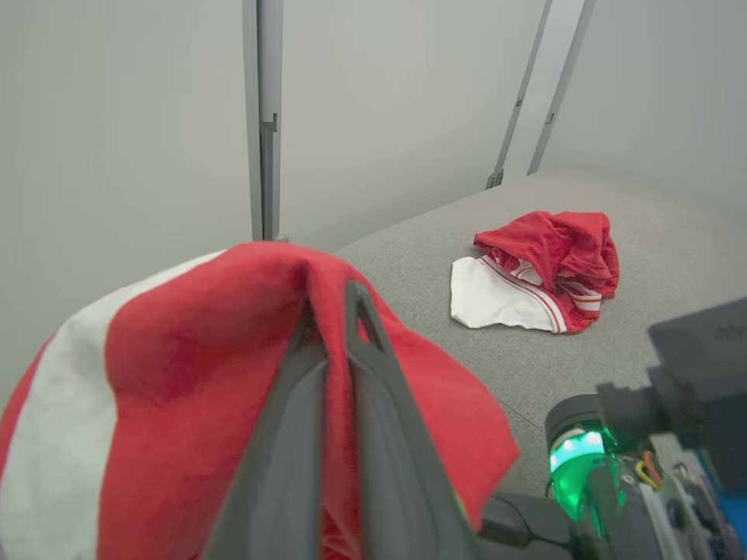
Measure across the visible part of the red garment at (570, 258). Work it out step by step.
Physical span ≈ 15.3 cm
Edges: (525, 215), (610, 297)
Span in the image = √((610 - 525)² + (297 - 215)²) = 118 px
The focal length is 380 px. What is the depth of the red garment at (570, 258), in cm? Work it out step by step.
Distance from the camera = focal length × physical span / span in the image = 380 × 15.3 / 118 = 49.3 cm
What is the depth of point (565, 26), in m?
1.162
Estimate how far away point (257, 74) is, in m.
0.648
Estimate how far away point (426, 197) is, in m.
1.224
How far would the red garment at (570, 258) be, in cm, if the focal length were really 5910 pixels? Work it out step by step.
Distance from the camera = focal length × physical span / span in the image = 5910 × 15.3 / 118 = 766.3 cm
